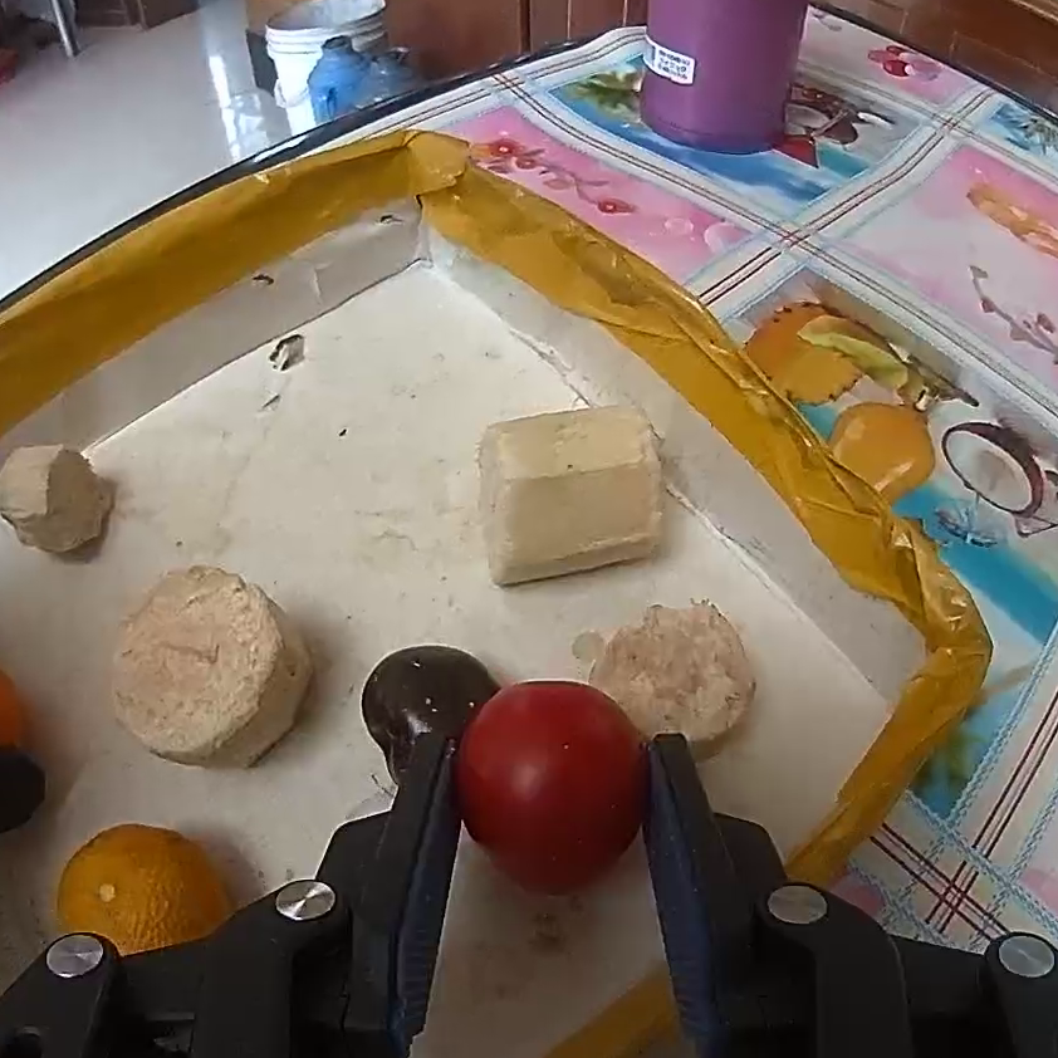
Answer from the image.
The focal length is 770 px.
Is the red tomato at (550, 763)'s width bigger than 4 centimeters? no
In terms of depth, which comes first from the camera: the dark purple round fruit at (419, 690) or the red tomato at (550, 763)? red tomato
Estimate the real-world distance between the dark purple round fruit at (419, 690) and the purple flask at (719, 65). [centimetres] 25.0
